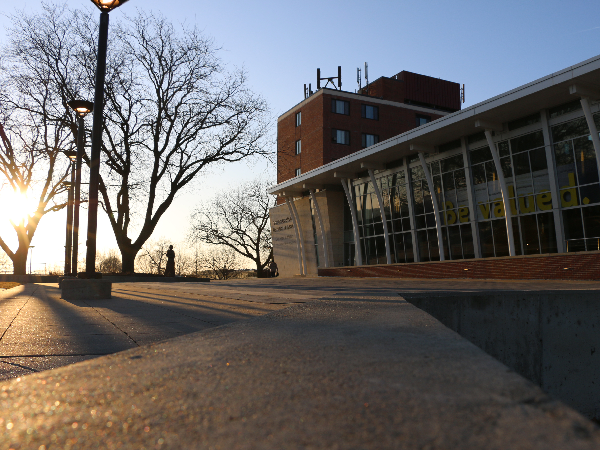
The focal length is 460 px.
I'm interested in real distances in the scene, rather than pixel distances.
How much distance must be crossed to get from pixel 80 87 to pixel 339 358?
2627 centimetres

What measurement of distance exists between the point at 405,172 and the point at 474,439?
1127 inches

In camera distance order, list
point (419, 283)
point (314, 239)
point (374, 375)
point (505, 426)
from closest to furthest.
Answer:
point (505, 426)
point (374, 375)
point (419, 283)
point (314, 239)

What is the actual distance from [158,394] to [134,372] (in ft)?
1.46

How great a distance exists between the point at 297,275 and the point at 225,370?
124ft

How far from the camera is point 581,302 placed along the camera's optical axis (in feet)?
26.0

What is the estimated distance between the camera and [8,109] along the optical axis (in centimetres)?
2559

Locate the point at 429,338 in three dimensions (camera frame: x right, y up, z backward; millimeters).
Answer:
(827, -726, -2885)

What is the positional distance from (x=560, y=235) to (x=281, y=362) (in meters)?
21.7

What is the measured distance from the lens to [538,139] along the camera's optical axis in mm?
21414

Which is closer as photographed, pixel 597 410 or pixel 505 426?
pixel 505 426

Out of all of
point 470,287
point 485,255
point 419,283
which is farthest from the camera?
point 485,255

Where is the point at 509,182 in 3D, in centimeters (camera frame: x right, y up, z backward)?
(1069, 219, -2295)

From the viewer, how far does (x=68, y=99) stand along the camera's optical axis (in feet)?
80.9

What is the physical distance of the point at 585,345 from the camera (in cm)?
787

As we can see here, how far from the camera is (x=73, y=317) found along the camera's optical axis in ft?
21.0

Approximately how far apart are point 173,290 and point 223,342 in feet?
37.6

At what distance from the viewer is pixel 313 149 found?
45.8 metres

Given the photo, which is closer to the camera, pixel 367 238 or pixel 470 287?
pixel 470 287

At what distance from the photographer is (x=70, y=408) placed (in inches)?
68.1

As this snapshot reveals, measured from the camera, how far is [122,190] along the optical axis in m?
26.8

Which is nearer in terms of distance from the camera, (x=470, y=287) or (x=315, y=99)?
(x=470, y=287)

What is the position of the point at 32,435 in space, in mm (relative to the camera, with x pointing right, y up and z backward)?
(-846, -665, -1471)
